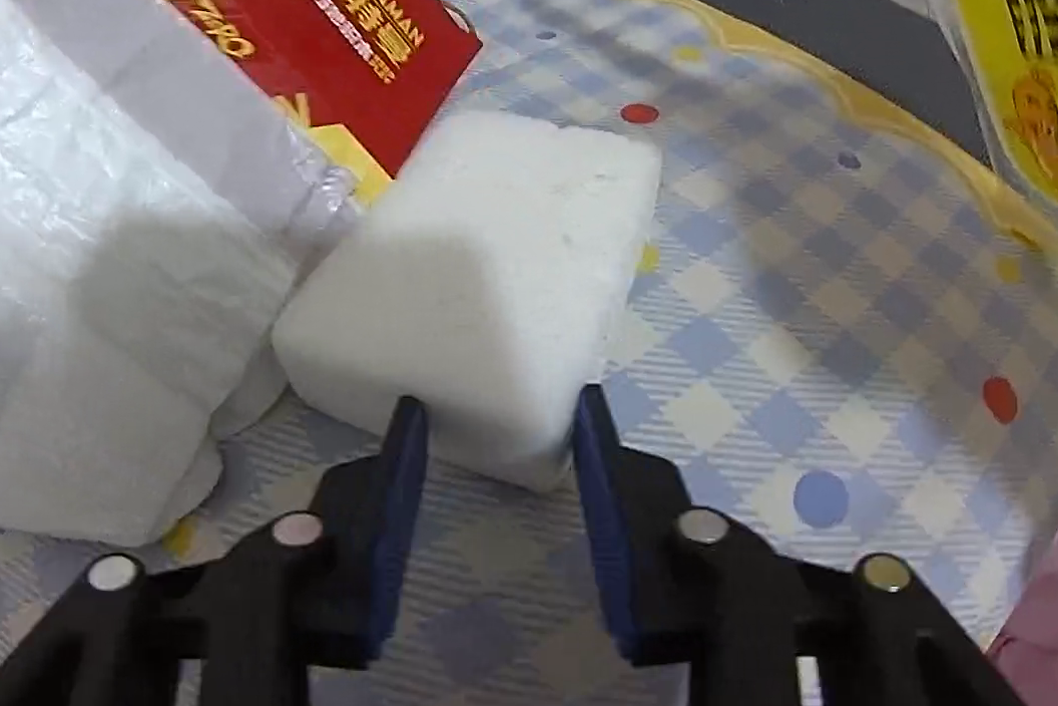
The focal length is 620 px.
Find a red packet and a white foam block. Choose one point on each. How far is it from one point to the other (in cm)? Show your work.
Red packet: pixel (318, 2), depth ≈ 14.6 cm
White foam block: pixel (479, 291), depth ≈ 13.2 cm
Difference across the image ≈ 8.5 cm
Depth difference = 14.6 - 13.2 = 1.4 cm
Distance = √(difference across the image² + depth difference²) = √(8.5² + 1.4²) = 8.6 cm
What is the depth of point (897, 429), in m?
0.133
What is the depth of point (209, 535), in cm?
12.2
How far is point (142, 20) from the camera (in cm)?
11.1
